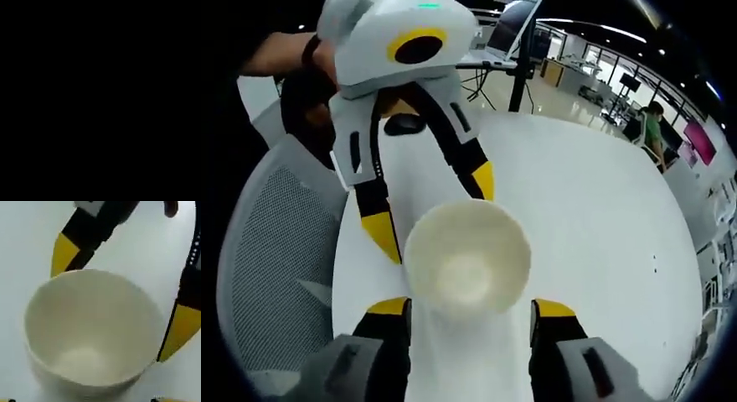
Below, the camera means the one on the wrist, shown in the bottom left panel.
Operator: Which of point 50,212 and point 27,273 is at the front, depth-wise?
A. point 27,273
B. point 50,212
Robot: A
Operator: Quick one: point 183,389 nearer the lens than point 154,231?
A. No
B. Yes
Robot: B
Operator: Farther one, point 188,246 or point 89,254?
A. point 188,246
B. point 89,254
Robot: A
